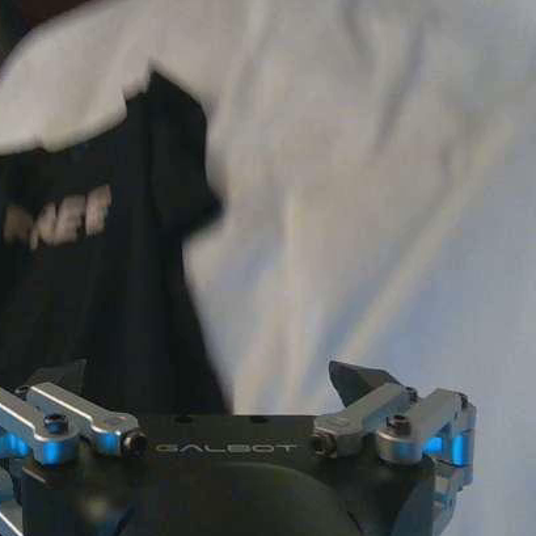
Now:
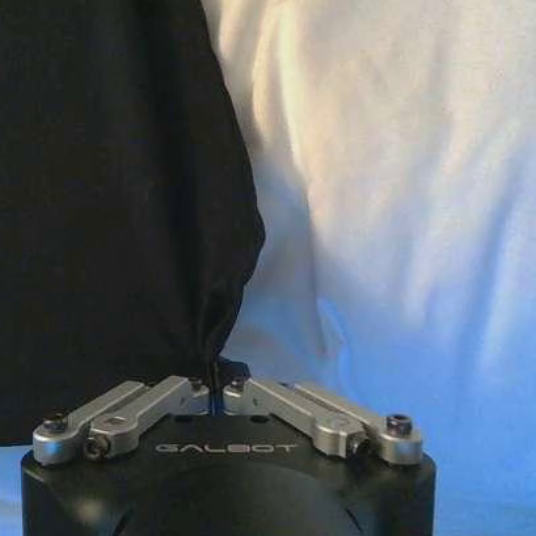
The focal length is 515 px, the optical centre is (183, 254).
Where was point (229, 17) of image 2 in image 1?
hidden
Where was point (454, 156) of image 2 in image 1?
out of view
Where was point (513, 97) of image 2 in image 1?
out of view
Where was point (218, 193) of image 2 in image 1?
out of view
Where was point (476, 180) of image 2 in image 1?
out of view
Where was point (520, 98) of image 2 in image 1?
out of view
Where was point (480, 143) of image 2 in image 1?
out of view
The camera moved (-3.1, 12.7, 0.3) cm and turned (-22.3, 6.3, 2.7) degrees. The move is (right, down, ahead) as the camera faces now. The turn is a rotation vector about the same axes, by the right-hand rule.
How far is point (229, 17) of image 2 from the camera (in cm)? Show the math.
In image 1: hidden, so can't triangulate
Depth by eye ≈ 31.1 cm
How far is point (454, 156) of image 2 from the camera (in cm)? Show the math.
In image 1: out of view, so can't triangulate
Depth by eye ≈ 23.5 cm
